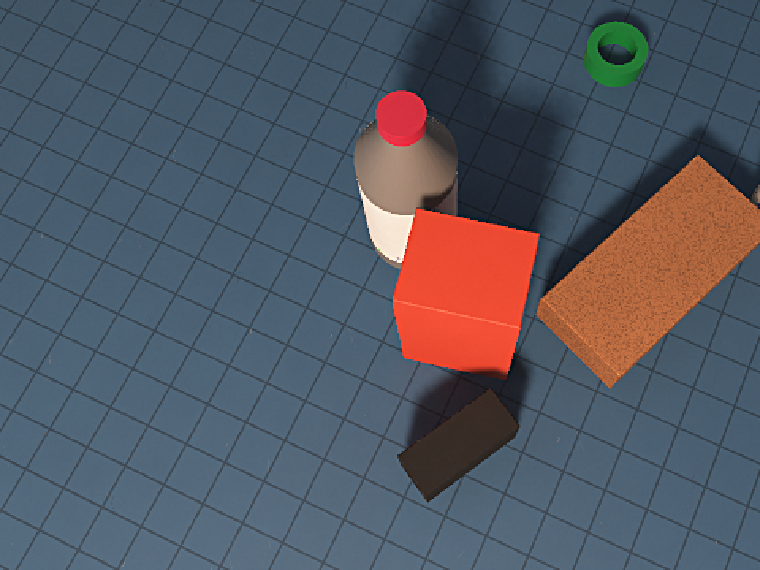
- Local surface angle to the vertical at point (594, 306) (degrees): 90
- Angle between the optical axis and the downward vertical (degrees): 19
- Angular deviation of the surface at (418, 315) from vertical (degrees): 0
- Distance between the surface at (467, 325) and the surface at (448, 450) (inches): 4.0
